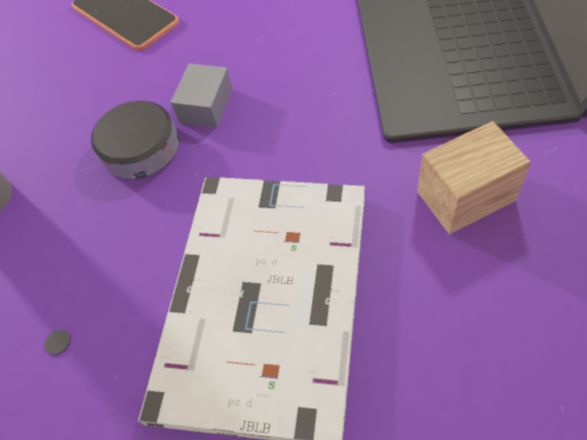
### Compared to the block at pixel (x=471, y=176), how much farther from the lens is the laptop at pixel (x=526, y=11), in millimeters? A rough figure will do.
168 millimeters

### The phone at pixel (x=125, y=13) — depth, in millimeters? A rough figure will do.
736 millimeters

### depth of the point at (x=190, y=137)
Report lengths in millimeters. A rough figure will do.
628 millimeters

### what is distance between the block at pixel (x=471, y=176) and the laptop at pixel (x=526, y=11)
Report lengths in millimeters. A rough figure will do.
295 millimeters

### I want the one farther from the camera, the can at pixel (x=134, y=140) or the point at (x=327, y=269).
The can at pixel (x=134, y=140)

### What distance separates the can at pixel (x=134, y=140) from the phone at pixel (x=125, y=13), in millimeters? A rough figure will do.
242 millimeters

### Report the depth value at the point at (x=285, y=177). Report lengths in millimeters. A rough figure will do.
587 millimeters

### How far does the point at (x=403, y=121) sit from the point at (x=327, y=269), in millimeters? A rough figure will do.
189 millimeters

